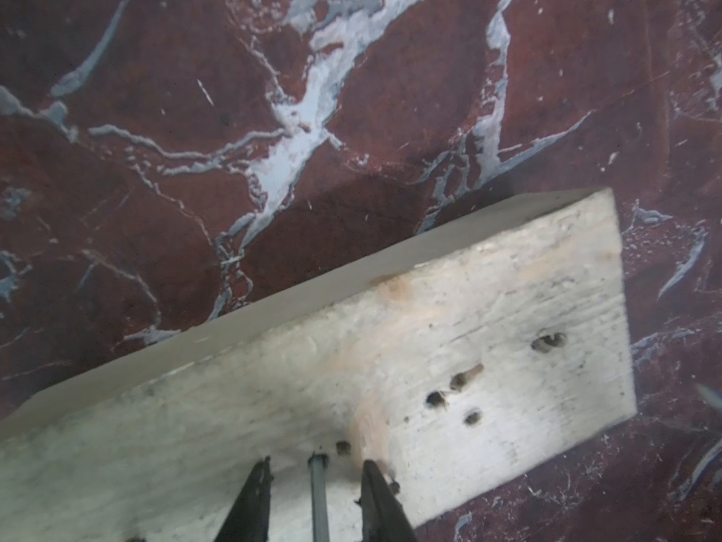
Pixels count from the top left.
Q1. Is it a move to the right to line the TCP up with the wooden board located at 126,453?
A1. No.

